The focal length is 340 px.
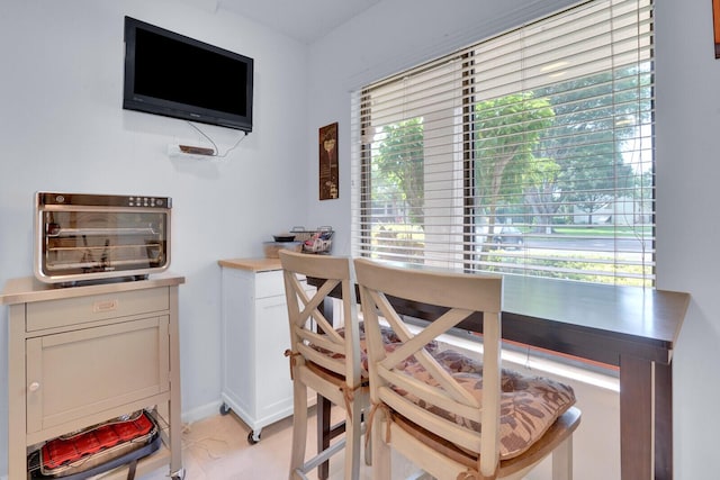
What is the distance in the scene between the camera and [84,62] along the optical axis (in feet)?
5.70

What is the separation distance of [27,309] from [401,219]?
1.76 m

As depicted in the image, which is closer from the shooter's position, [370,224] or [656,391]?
[656,391]

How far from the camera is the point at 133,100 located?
1839 mm

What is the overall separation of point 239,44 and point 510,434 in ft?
8.47

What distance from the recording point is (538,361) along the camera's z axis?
152 centimetres

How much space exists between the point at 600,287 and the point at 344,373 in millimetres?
994

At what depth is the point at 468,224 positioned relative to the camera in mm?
1798

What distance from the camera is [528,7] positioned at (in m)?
1.51

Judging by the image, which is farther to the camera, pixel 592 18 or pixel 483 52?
pixel 483 52

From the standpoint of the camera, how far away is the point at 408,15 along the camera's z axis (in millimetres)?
2006

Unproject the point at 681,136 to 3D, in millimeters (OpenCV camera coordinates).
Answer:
(1098, -354, 1167)

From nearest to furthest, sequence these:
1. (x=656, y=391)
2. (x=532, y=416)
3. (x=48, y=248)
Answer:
(x=532, y=416) → (x=656, y=391) → (x=48, y=248)

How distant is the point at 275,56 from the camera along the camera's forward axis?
2.48 metres

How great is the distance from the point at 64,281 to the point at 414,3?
2.21 metres

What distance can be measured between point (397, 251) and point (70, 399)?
5.60 feet

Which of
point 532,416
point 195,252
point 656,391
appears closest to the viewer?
point 532,416

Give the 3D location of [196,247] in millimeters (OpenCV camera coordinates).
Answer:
(-1011, 49, 2109)

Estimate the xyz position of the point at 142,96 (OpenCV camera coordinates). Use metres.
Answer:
(-1.19, -0.79, 1.87)

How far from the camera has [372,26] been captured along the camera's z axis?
221 centimetres

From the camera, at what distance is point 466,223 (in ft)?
6.06

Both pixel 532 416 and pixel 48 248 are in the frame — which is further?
pixel 48 248

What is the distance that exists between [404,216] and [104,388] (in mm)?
1699
